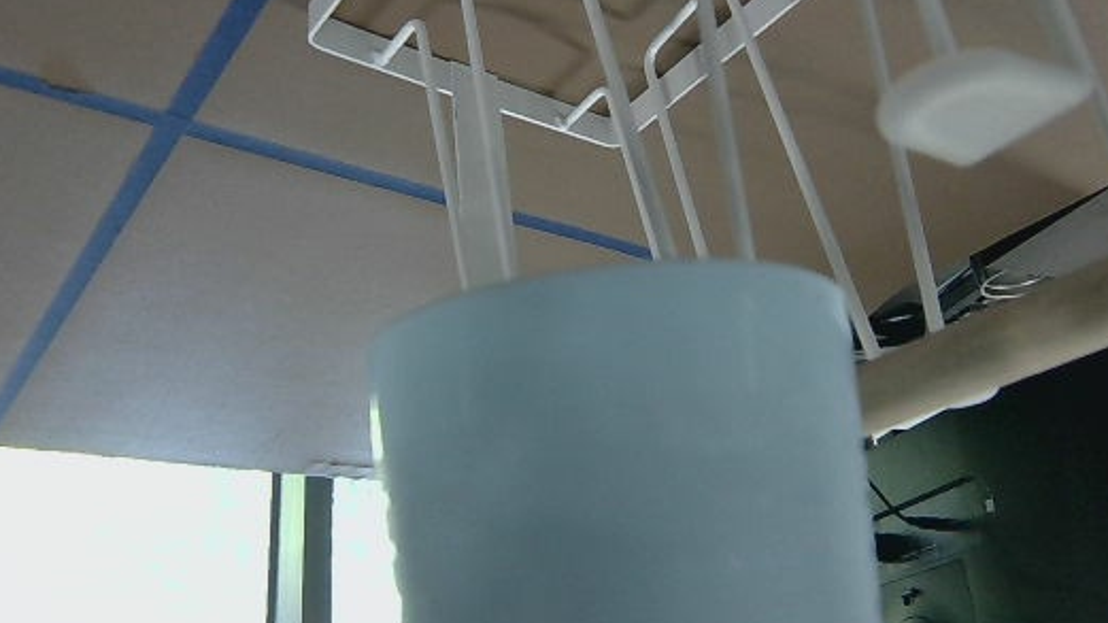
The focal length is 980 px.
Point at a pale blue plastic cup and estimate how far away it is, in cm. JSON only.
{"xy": [624, 504], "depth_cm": 10.8}
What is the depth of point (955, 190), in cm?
47.6
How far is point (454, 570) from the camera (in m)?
0.115
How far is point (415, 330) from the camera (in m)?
0.122
